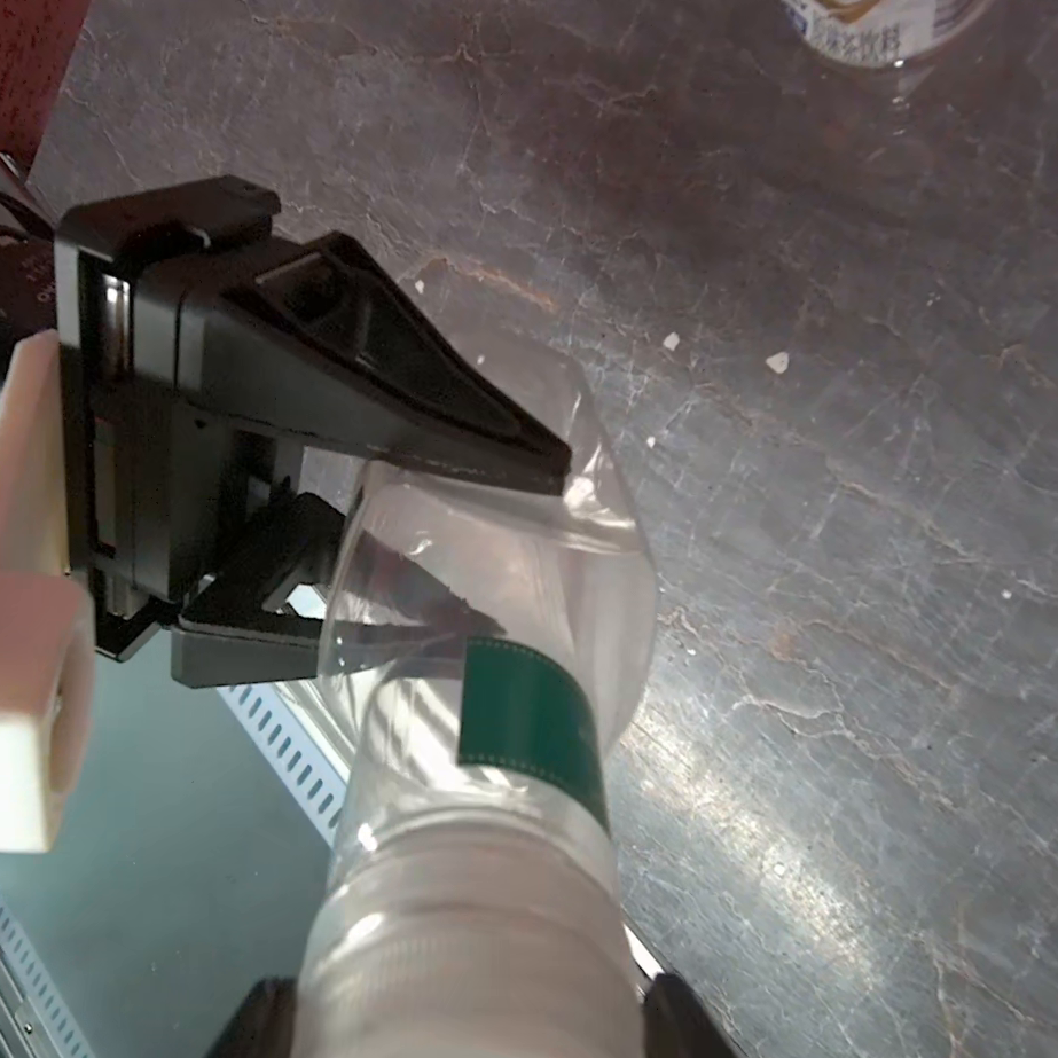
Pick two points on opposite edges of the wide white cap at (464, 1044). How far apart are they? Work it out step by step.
Actual size ~ 3.7 cm
Opposite edges: (295, 1044), (642, 1044)
Size in pixels = 642 - 295 = 347 px
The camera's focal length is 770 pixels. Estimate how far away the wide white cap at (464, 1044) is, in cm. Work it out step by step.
Depth = focal length * actual size / size in pixels = 770 * 3.7 / 347 = 8.2 cm
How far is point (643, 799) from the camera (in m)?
0.390
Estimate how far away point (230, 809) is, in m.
0.534
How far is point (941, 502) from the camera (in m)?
0.314
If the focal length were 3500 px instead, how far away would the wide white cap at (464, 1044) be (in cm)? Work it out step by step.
Depth = focal length * actual size / size in pixels = 3500 * 3.7 / 347 = 37.3 cm
